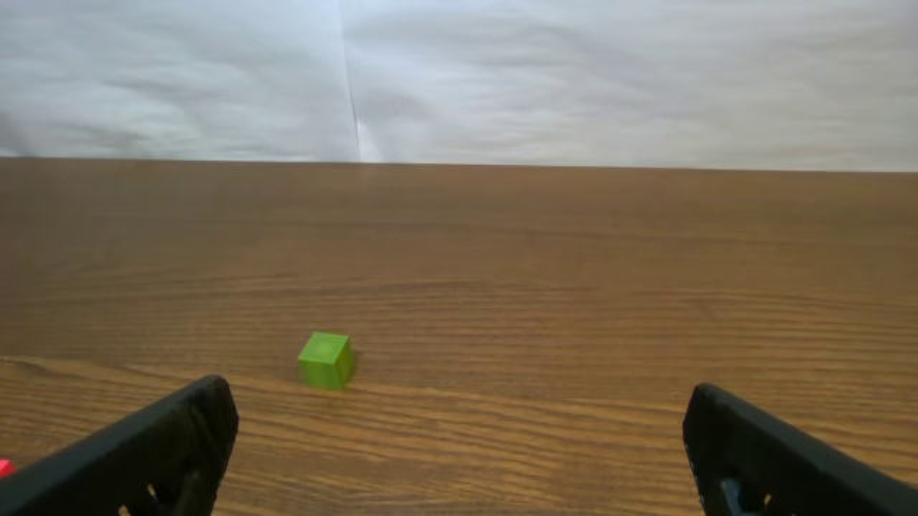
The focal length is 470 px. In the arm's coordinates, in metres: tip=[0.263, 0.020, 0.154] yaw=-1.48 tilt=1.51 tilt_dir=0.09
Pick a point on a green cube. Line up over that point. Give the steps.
Green cube: pixel (326, 360)
Spot straight below the gripper: below the picture
Gap right in the picture ≈ -0.096 m
Gap up in the picture ≈ 0.161 m
Picture right, in the arm's axes = (cos(yaw), sin(yaw)) = (cos(-1.48), sin(-1.48)) = (0.091, -0.996)
Picture up, in the arm's axes = (-sin(yaw), cos(yaw)) = (0.996, 0.091)
Move = gap right × picture right + gap up × picture up = -0.096 × (0.091, -0.996) + 0.161 × (0.996, 0.091) = (0.152, 0.110) m
Goal = tip + move = (0.263, 0.020) + (0.152, 0.110) = (0.415, 0.130) m
Distance to move = √(0.152² + 0.110²) = 0.188 m
Lined up before the move (within 0.02 m)? 0.188 ≥ 0.02, so no
